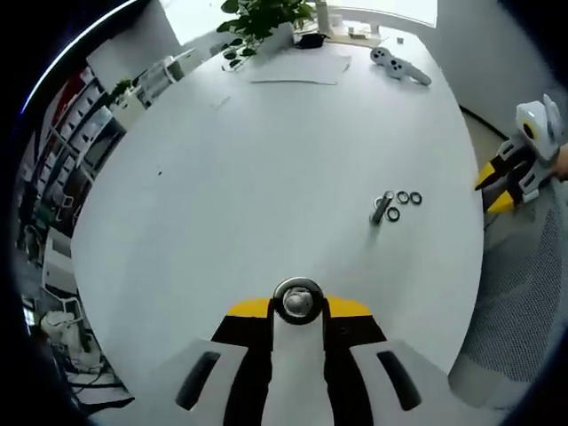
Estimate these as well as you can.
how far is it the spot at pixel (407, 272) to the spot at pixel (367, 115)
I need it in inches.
10.7 inches
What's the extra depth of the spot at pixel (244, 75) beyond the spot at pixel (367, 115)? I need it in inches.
6.5 inches
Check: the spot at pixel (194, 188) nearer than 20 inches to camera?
yes
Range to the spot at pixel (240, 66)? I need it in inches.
20.3 inches
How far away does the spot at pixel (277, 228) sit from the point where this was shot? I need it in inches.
9.0 inches
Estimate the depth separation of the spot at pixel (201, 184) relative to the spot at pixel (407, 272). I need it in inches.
4.1 inches
